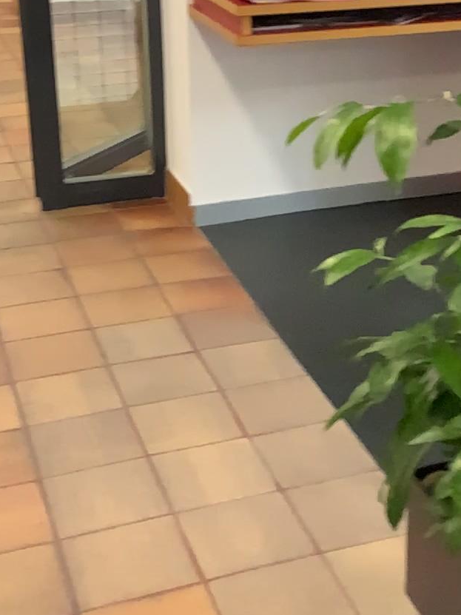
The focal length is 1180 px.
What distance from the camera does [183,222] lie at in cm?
430

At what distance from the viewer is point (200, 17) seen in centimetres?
378

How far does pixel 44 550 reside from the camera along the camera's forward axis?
254cm

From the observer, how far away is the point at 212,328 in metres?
3.50

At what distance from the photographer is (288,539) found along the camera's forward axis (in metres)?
2.55

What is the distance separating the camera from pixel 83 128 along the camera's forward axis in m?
4.84

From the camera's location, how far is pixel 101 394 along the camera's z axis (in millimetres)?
3148

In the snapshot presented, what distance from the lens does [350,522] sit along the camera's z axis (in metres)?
2.60
